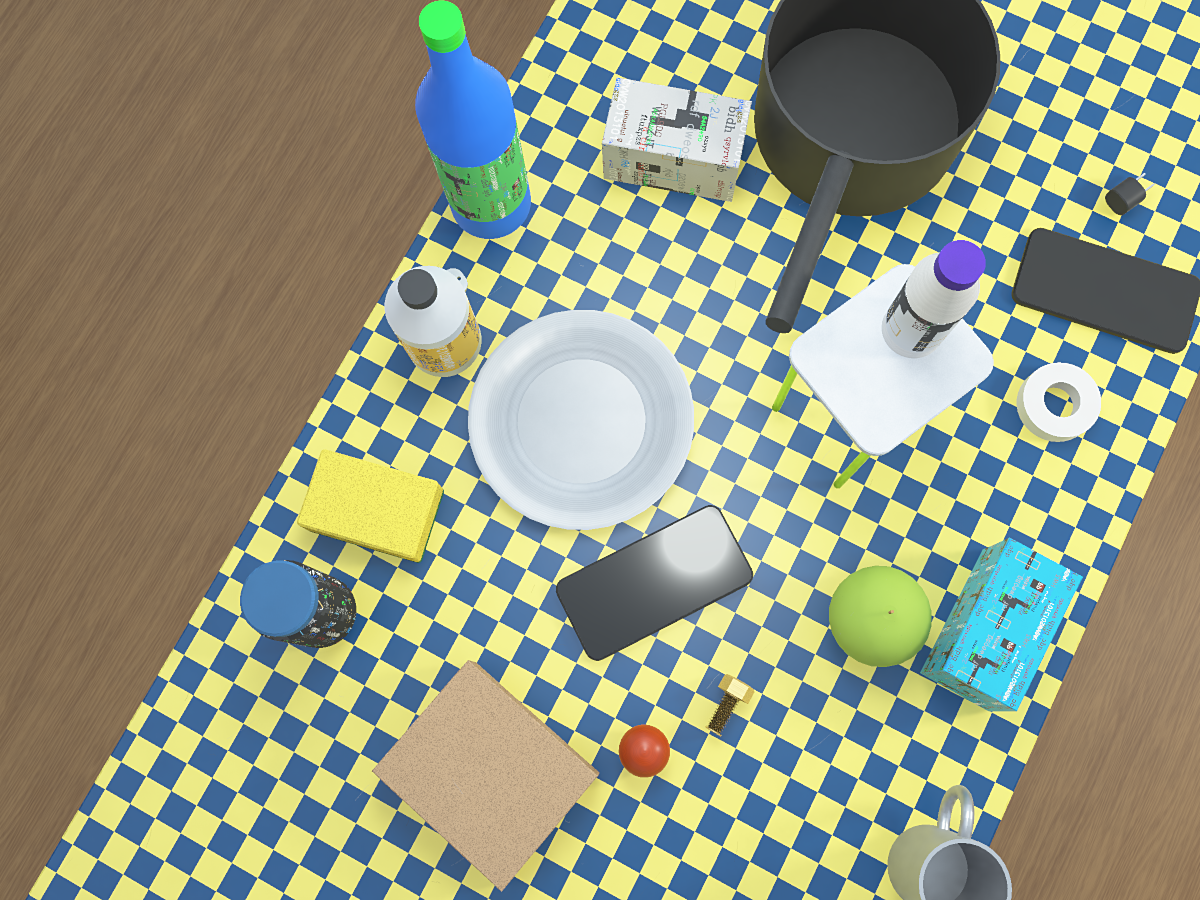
Looking at the spot at x=621, y=507 and the bottle seen at x=934, y=299, the camera sits closer to the bottle seen at x=934, y=299.
Relative to the camera, the spot at x=477, y=437 sits at a depth of 105.4 centimeters.
From the lens, the spot at x=944, y=601 is about 102.8 centimeters away.
The range from the camera to the phone seen at x=1107, y=290 is 107.5 centimeters.
